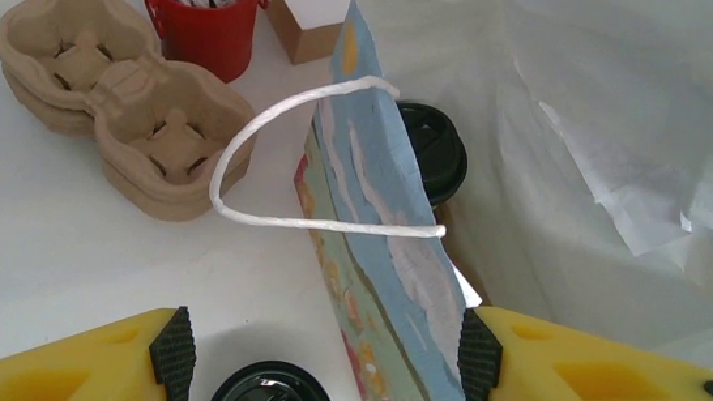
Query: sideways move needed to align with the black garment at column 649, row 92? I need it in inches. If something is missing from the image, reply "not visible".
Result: not visible
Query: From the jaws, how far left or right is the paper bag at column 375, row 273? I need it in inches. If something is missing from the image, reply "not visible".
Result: 1.2 inches right
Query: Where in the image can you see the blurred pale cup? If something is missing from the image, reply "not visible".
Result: not visible
